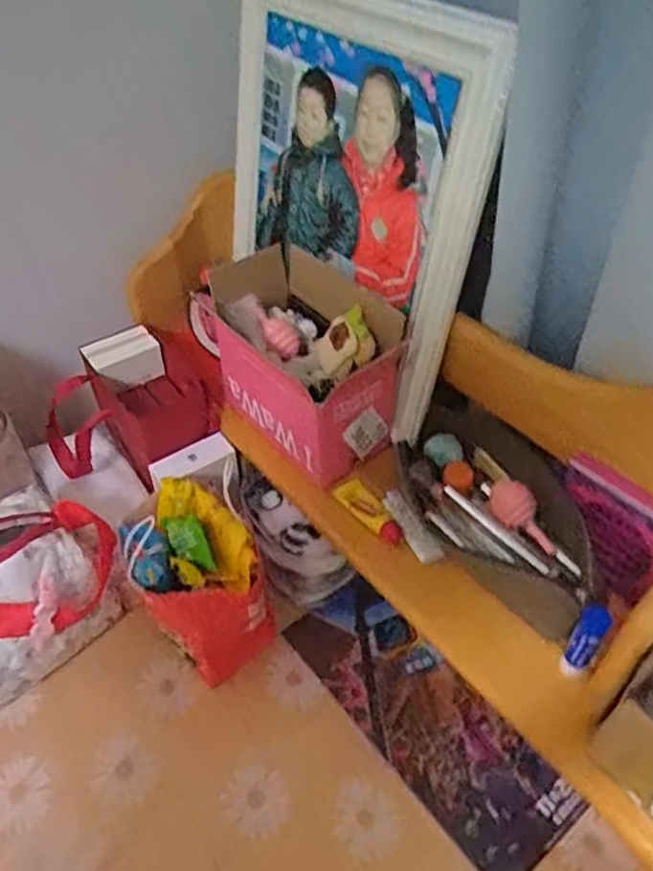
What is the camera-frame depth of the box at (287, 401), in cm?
63.5
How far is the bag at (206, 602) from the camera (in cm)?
61.8
